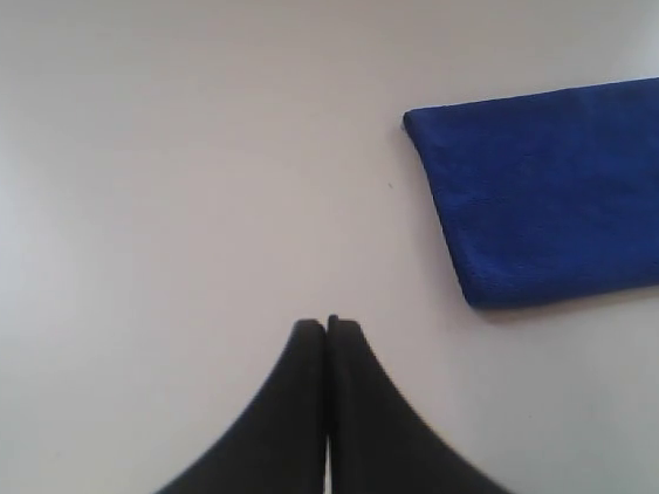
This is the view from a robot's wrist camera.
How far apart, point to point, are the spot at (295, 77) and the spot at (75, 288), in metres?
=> 0.262
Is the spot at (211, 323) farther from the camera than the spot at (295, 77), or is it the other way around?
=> spot at (295, 77)
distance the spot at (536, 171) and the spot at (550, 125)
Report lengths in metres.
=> 0.052
